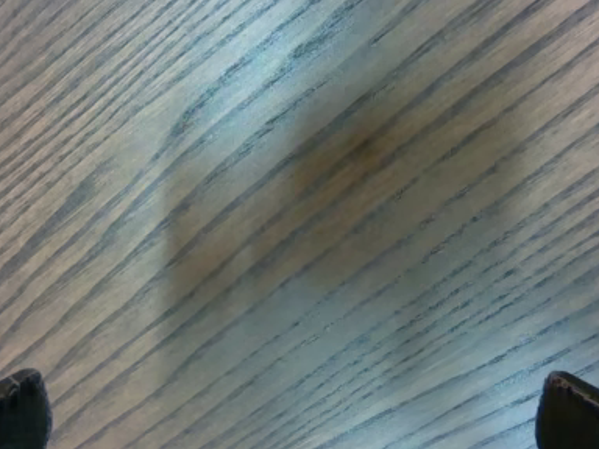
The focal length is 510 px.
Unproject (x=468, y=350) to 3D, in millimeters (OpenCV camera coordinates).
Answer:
(55, 41, 166)

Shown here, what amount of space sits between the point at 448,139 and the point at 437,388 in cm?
8.3

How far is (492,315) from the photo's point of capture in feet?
0.534

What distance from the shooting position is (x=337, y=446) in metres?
0.179

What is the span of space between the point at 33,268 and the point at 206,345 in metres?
0.066

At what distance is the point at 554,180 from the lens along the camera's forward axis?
0.494ft

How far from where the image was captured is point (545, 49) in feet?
0.466

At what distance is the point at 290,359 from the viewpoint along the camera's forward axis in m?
0.173

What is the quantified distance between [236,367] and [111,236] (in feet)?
0.202

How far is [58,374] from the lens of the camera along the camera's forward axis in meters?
0.182

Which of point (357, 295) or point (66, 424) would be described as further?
point (66, 424)

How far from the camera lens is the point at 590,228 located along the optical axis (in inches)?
6.04

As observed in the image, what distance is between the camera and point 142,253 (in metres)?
0.168

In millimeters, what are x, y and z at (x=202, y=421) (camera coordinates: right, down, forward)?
(-35, 71, 182)

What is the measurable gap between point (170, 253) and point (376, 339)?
7.4 cm

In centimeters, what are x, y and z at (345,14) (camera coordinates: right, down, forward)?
(1.3, -6.0, 14.4)

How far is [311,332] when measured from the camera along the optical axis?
170mm

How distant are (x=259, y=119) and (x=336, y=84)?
0.025 metres

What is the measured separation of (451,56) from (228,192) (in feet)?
0.256

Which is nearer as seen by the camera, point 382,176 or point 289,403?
point 382,176
